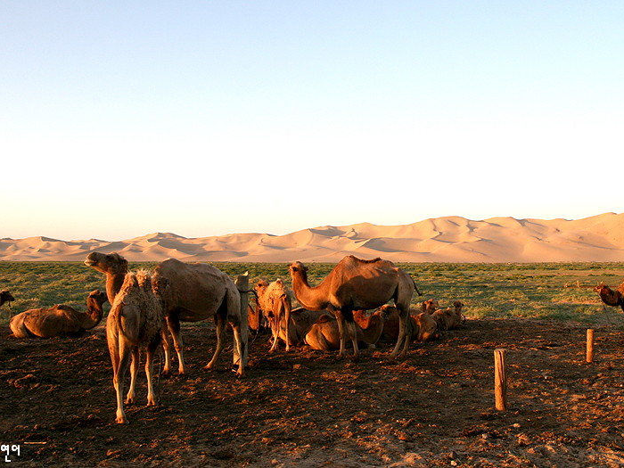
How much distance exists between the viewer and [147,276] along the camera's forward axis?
25.1ft

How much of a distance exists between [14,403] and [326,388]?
489 cm

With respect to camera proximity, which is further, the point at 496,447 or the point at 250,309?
the point at 250,309

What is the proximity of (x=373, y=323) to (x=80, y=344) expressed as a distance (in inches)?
275

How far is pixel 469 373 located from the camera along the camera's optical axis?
32.4ft

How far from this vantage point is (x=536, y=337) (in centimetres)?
1365

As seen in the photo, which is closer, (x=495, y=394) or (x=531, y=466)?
(x=531, y=466)

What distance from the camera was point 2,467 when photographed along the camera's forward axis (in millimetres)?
5752

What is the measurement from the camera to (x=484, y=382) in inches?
361

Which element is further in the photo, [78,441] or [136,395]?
[136,395]

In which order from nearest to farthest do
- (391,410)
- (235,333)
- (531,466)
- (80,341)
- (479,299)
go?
(531,466) → (391,410) → (235,333) → (80,341) → (479,299)

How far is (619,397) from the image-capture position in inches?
322

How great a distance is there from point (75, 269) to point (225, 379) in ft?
194

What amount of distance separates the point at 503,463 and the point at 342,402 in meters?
2.82

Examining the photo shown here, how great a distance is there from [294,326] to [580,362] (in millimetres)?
6367

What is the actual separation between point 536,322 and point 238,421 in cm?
1277

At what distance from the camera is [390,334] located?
44.0 feet

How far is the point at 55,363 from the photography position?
10.4 m

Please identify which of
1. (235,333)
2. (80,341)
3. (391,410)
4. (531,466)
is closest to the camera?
(531,466)

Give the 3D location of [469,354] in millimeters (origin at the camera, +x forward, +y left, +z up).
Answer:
(11590, -3525, -2700)

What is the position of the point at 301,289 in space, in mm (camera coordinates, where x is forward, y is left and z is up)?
(12324, 243, -1315)

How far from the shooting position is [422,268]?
6477cm

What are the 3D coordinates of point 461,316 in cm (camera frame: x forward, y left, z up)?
(1567, -452, -249)
